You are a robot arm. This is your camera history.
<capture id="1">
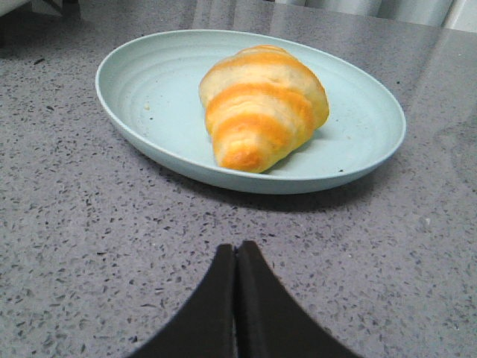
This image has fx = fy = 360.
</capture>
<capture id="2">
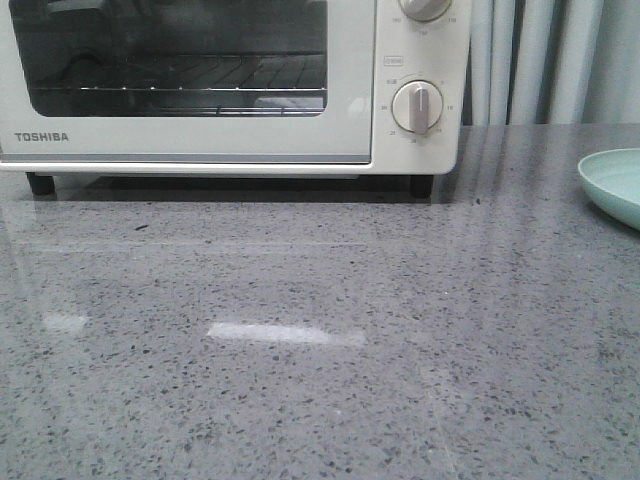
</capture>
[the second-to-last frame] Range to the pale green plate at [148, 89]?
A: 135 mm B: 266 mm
B
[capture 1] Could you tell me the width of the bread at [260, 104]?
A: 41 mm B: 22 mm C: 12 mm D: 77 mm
D
